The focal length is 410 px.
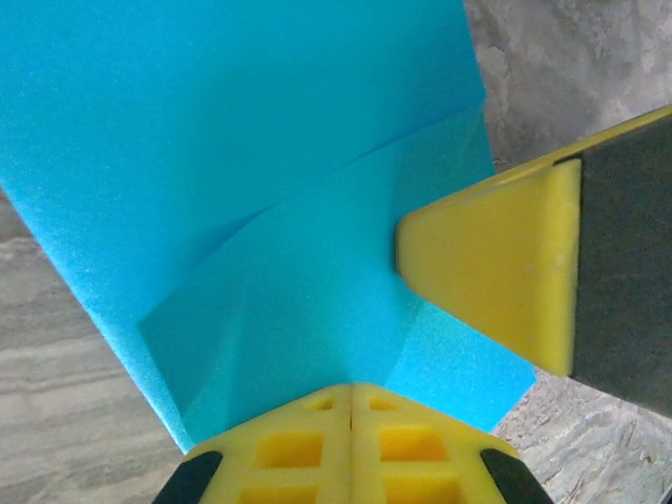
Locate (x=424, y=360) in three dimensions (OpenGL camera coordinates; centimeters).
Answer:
(2.1, -2.7, -10.4)

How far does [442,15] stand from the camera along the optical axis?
0.304ft

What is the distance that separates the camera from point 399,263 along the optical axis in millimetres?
93

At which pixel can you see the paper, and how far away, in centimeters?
(263, 158), 7.4 centimeters

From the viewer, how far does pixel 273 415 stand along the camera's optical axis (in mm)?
76

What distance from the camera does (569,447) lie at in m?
0.165

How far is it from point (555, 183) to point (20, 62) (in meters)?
0.077

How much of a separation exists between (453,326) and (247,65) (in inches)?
3.11

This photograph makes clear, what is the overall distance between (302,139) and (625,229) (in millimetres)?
55

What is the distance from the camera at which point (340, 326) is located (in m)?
0.089

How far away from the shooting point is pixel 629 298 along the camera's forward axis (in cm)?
6.2

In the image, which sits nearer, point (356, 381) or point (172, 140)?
point (172, 140)

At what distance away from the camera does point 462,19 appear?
3.78 inches

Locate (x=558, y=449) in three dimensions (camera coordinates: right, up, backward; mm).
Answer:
(85, -77, -159)

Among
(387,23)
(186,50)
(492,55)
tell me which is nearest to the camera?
(186,50)

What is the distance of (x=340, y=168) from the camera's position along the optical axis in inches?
3.28

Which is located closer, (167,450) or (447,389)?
(167,450)

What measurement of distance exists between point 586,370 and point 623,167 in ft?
0.105
